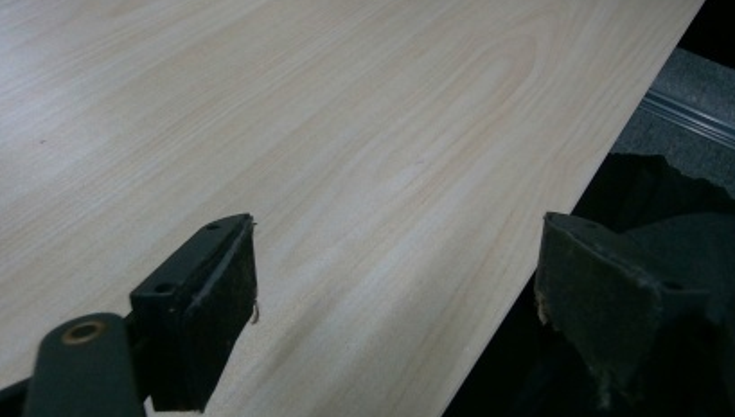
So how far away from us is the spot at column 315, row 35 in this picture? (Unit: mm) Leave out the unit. 205
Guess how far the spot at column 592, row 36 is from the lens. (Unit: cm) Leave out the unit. 21.3
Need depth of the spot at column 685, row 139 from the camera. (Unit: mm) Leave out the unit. 1022
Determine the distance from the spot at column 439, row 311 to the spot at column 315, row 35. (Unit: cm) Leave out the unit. 15.5
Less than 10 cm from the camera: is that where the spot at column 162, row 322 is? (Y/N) Y
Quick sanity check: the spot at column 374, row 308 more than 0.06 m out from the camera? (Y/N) Y
